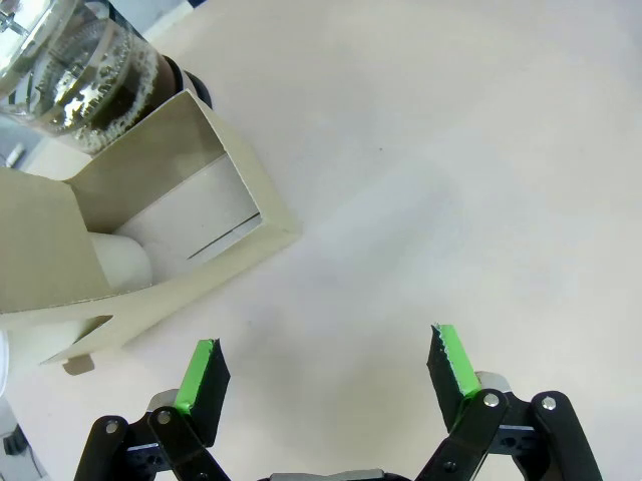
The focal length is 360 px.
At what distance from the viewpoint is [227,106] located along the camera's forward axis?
0.260 metres

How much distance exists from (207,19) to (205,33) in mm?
17

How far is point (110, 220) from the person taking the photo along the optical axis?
9.66 inches

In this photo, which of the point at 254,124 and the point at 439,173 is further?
the point at 254,124

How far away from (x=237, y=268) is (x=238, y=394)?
93 mm

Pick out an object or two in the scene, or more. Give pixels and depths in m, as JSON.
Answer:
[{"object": "carrier", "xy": [166, 145], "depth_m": 0.206}]

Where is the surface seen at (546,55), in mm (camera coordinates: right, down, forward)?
(184, -155, 227)

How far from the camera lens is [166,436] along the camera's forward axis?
0.082m

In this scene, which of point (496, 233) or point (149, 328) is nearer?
point (496, 233)

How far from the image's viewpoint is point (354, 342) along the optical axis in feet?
0.766

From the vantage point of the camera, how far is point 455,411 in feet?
0.327

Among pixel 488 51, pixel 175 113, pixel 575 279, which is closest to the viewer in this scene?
pixel 175 113

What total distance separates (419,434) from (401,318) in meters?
0.085

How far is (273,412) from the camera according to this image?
23.7 cm

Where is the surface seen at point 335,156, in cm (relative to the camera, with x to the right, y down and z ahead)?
(1.0, -6.1, 24.5)

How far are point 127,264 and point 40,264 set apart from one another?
0.320ft

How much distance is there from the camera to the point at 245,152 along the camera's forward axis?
0.223 metres

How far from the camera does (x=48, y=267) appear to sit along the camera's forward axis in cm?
12.8
